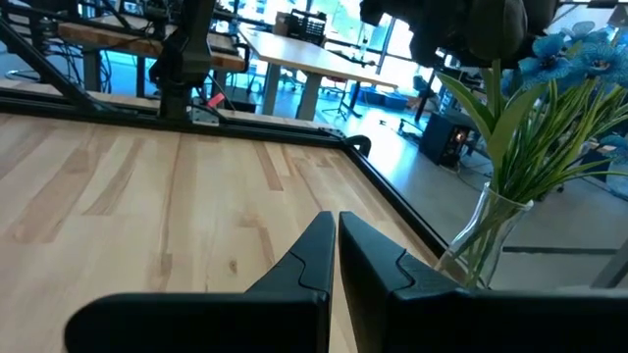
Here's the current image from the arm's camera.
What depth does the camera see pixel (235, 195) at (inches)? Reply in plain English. Pixel (235, 195) sits about 18.1 inches away.
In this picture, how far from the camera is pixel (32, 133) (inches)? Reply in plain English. Estimated at 19.0 inches.
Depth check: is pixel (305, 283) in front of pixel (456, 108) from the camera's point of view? yes
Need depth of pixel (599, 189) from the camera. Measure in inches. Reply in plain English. I'd say 153.9 inches.
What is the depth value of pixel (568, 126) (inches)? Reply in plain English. I'd estimate 9.9 inches.
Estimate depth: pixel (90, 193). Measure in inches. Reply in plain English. It's about 15.2 inches away.
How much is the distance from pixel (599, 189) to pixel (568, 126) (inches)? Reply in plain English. Around 195.5 inches.
